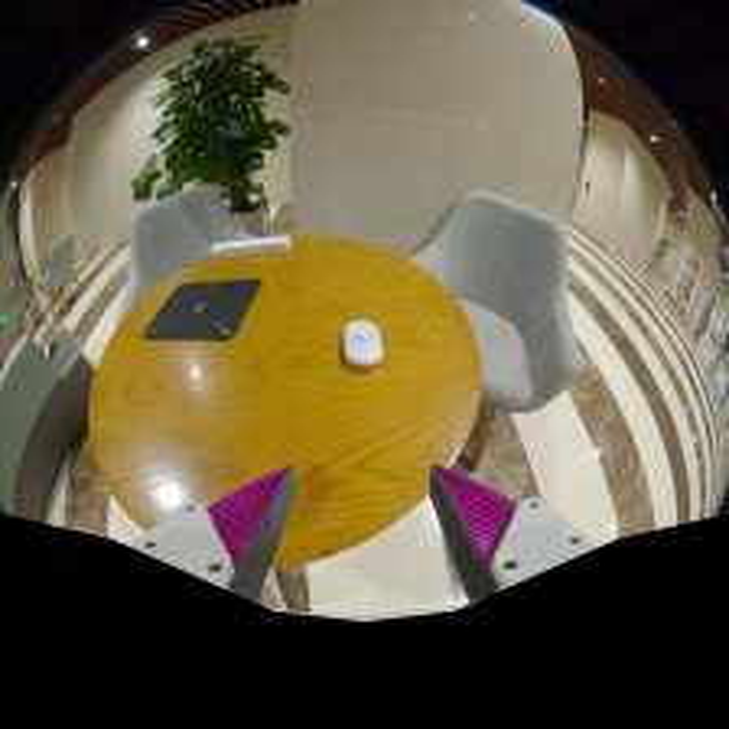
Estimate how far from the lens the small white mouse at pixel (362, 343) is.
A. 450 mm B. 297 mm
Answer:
A. 450 mm
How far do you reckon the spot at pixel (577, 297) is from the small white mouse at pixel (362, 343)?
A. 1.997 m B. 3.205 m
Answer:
B. 3.205 m
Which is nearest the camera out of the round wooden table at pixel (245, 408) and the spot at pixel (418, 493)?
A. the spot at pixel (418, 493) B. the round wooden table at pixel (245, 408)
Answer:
A. the spot at pixel (418, 493)
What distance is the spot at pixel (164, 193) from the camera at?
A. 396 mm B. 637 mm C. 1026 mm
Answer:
C. 1026 mm
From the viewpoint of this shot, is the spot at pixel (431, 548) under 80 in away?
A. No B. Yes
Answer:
B. Yes
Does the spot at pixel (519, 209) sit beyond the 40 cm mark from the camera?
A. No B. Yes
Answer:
B. Yes
